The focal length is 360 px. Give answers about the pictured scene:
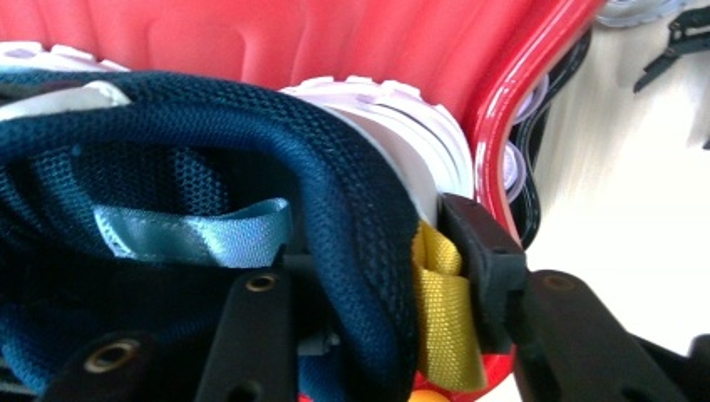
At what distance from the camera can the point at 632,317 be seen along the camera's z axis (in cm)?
40.4

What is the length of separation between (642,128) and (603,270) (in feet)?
0.52

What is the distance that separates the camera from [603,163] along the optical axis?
0.39 m

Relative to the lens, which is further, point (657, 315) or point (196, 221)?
point (657, 315)

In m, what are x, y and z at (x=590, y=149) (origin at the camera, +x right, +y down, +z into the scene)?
(0.256, -0.056, 0.393)

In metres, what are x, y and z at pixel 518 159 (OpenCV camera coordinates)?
(0.143, -0.036, 0.319)

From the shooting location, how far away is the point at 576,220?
1.348 ft

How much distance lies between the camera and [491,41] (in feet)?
0.45

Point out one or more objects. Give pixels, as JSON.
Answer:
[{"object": "navy mesh sneaker", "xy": [253, 159]}]

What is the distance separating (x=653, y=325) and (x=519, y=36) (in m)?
0.42

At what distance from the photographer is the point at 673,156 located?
362 millimetres

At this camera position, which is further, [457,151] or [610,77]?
[610,77]

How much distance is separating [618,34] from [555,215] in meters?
0.20

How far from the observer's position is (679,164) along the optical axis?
1.188 ft

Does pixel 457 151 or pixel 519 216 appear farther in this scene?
pixel 519 216

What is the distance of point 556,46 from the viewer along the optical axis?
0.418 ft

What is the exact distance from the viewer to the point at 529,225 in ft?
1.11

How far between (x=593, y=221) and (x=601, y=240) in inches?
0.89
